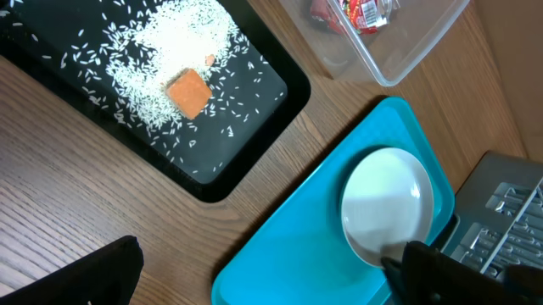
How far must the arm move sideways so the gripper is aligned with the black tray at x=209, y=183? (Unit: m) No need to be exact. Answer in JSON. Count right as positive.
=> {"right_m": -0.08}
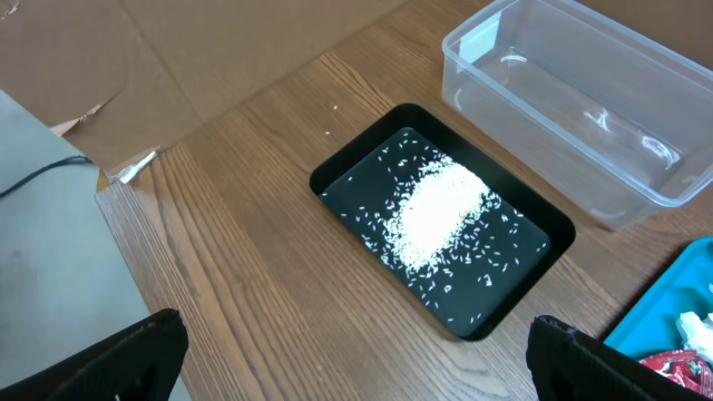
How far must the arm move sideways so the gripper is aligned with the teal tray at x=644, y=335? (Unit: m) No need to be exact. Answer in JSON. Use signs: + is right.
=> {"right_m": 0.30}
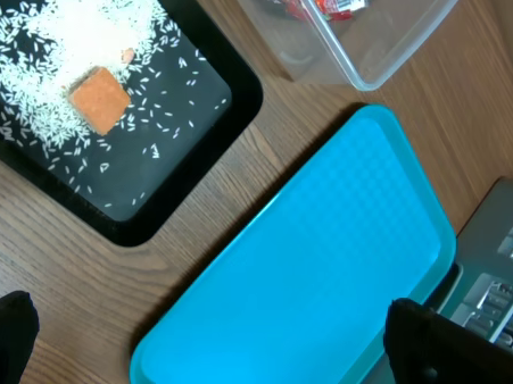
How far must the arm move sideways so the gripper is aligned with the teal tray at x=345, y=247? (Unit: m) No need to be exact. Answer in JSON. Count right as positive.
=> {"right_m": 0.16}
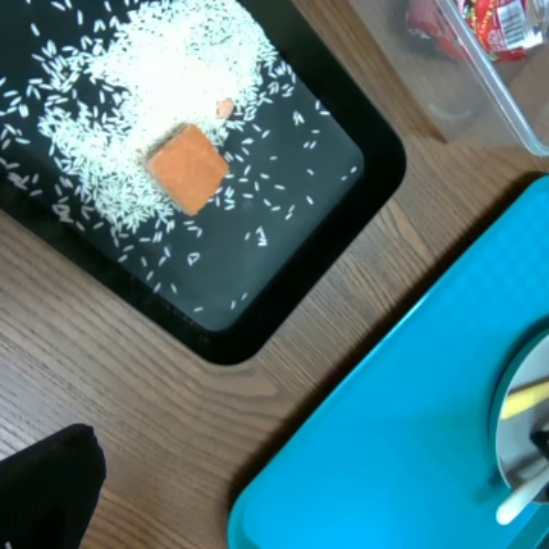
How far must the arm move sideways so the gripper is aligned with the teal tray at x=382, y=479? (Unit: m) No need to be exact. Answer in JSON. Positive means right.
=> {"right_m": 0.04}
